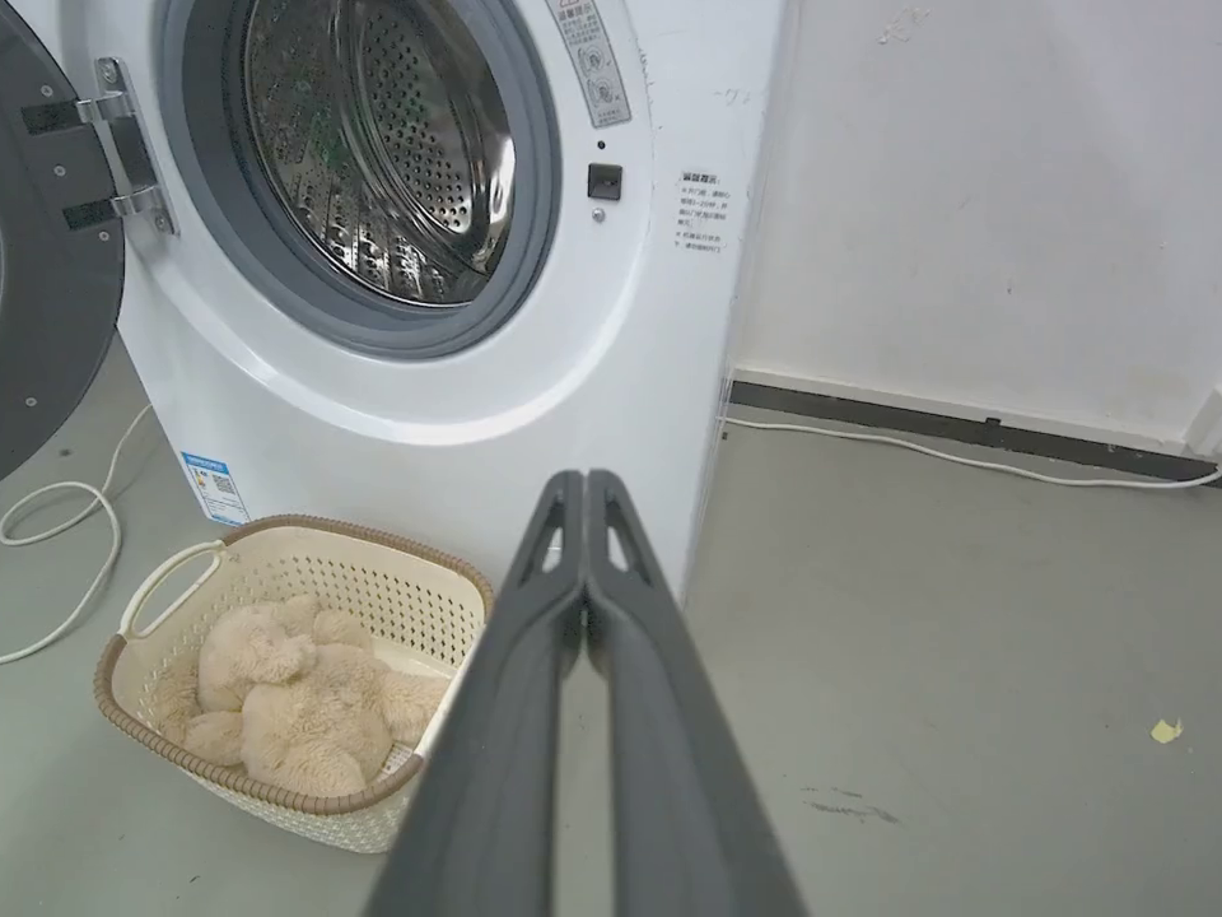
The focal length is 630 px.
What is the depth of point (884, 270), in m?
0.877
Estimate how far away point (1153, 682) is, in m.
0.644
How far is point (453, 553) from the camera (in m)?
0.667
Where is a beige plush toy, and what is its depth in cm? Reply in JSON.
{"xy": [309, 704], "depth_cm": 51.4}
